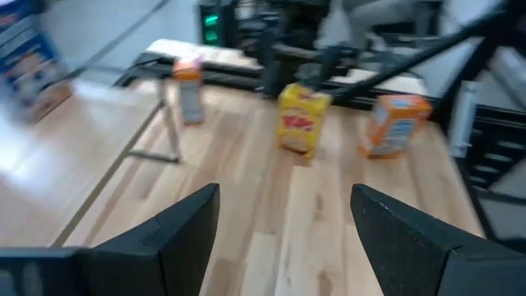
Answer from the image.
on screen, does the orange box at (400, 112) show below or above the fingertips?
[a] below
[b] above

b

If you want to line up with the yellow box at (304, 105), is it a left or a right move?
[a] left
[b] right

b

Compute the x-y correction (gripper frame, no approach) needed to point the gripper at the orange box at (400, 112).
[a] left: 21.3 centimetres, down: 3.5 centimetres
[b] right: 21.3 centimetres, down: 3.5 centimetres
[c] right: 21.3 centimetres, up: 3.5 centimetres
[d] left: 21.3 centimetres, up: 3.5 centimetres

b

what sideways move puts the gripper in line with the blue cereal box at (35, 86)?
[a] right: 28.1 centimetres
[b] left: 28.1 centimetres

b

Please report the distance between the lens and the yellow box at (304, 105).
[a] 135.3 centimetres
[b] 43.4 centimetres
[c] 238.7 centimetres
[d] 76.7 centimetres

b

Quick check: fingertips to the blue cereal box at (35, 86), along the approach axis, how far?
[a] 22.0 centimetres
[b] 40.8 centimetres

a

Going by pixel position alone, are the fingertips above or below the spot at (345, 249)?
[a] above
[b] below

a

